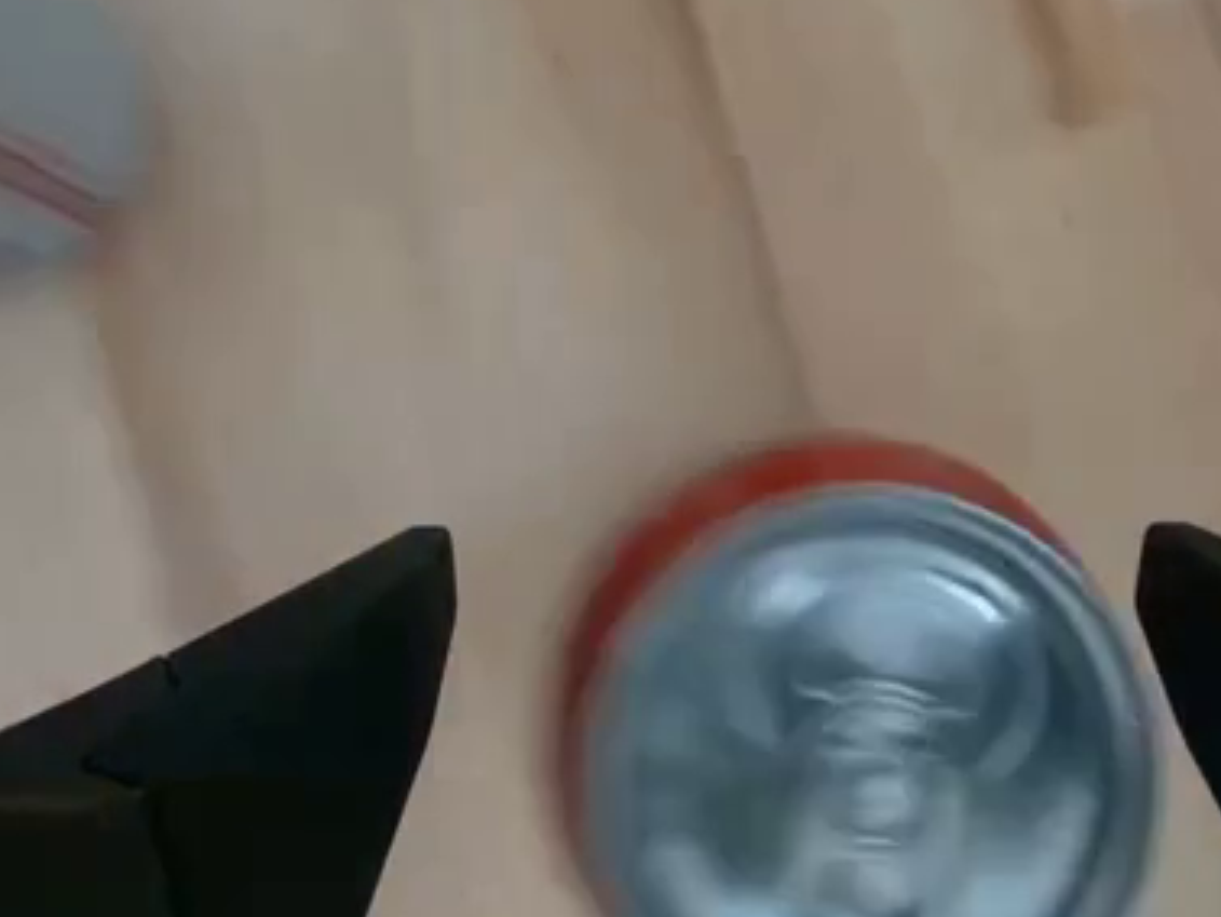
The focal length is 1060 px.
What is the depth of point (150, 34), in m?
0.218
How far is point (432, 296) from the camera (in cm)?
21.8
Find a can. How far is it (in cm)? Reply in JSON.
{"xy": [859, 766], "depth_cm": 18.9}
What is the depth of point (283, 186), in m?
0.217
